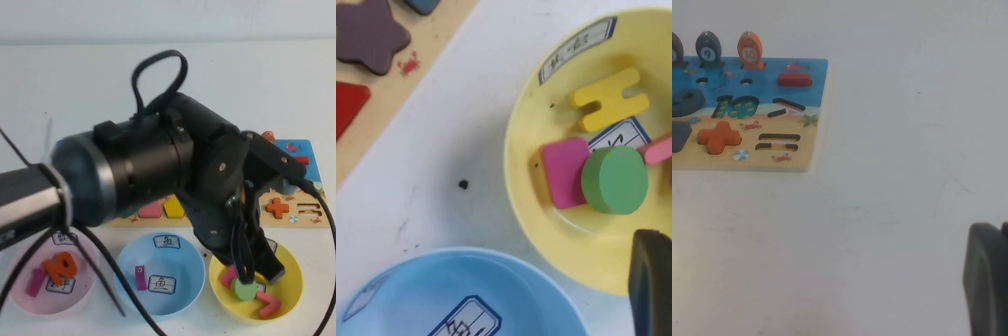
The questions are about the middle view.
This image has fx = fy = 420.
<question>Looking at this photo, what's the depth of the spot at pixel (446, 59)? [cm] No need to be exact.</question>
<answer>I'd say 23 centimeters.</answer>
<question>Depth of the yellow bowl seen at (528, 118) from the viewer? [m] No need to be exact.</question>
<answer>0.21 meters or so.</answer>
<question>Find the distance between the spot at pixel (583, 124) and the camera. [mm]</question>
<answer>Somewhere near 219 millimeters.</answer>
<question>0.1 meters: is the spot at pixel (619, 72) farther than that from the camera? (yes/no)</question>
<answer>yes</answer>
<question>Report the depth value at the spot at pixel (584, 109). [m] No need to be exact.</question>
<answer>The spot at pixel (584, 109) sits about 0.23 meters away.</answer>
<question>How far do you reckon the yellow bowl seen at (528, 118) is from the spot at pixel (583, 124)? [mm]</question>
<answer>Estimated: 30 millimeters.</answer>
